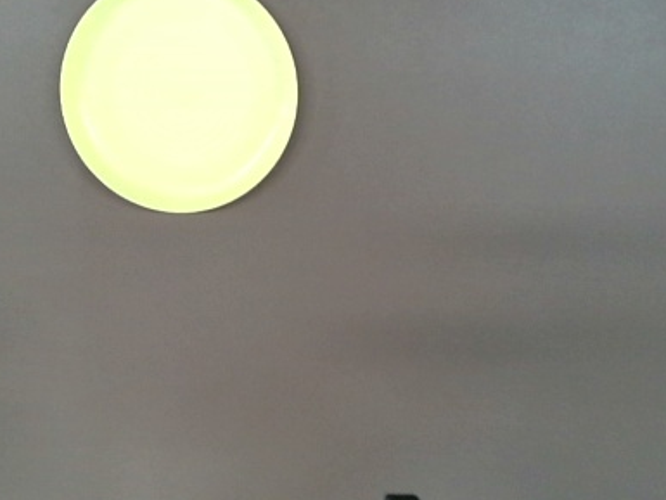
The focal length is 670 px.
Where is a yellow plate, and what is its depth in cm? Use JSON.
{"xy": [177, 73], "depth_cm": 53.2}
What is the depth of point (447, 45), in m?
0.531
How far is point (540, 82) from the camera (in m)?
0.539
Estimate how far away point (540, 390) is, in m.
0.613
